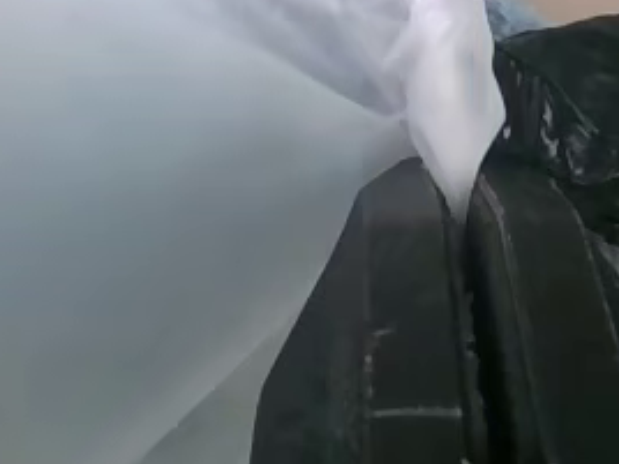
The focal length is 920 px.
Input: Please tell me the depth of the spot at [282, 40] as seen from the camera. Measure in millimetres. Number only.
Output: 113
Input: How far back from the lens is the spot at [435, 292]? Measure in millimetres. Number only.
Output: 69
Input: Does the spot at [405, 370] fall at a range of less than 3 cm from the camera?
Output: Nope
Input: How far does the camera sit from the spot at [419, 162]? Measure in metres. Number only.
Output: 0.095
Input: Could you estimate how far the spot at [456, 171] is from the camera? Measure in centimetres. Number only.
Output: 8.9
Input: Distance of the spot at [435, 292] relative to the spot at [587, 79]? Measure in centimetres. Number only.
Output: 3.9
